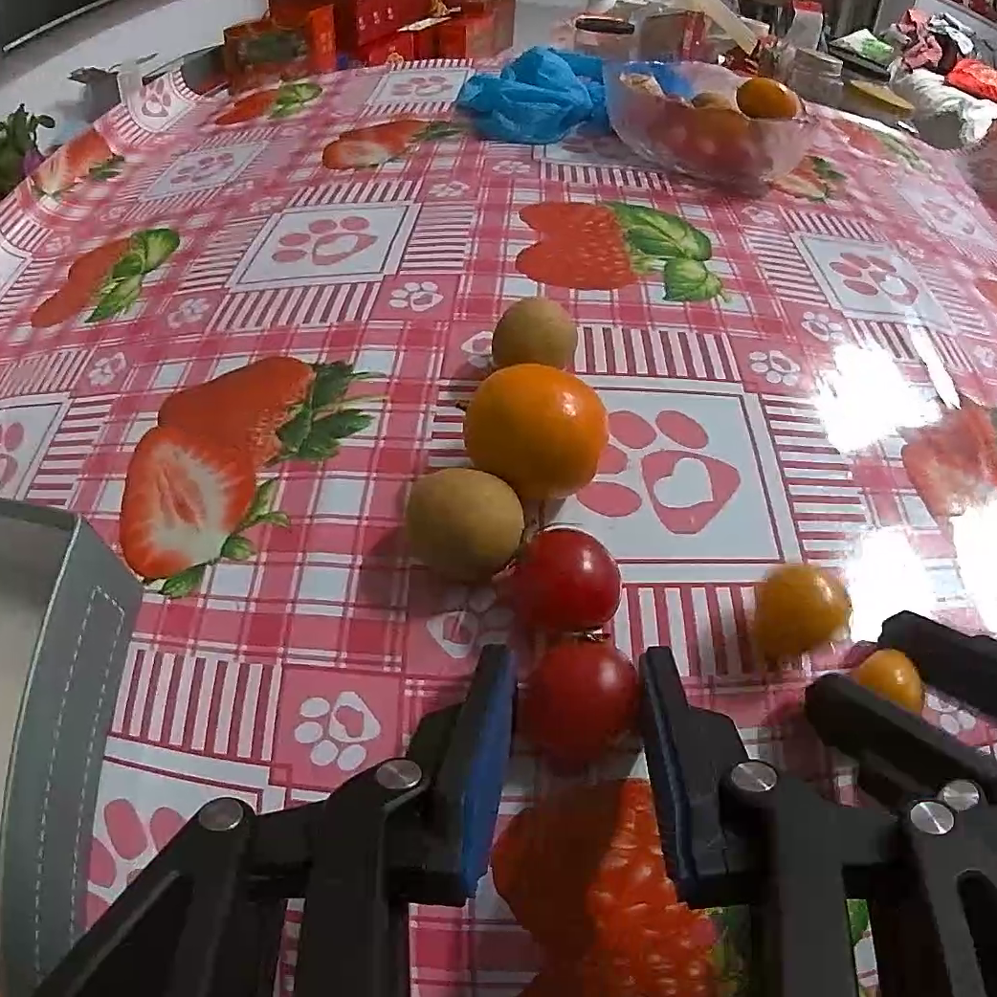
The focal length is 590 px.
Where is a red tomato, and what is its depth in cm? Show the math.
Pixel: (564, 579)
Opposite edges: (507, 591), (618, 570)
Apparent size = √((618 − 507)² + (591 − 570)²) = 113 px
Actual size ≈ 2.5 cm
Depth = focal length × actual size / apparent size = 590 × 2.5 / 113 = 13.1 cm
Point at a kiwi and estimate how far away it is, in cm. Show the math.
Pixel: (534, 335)
Opposite edges: (492, 334), (577, 334)
Apparent size = 577 − 492 = 85 px
Actual size ≈ 2.5 cm
Depth = focal length × actual size / apparent size = 590 × 2.5 / 85 = 17.4 cm
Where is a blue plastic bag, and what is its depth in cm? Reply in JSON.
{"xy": [534, 94], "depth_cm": 28.7}
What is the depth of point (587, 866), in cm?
10.8
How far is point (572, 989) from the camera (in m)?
0.091
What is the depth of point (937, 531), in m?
0.164
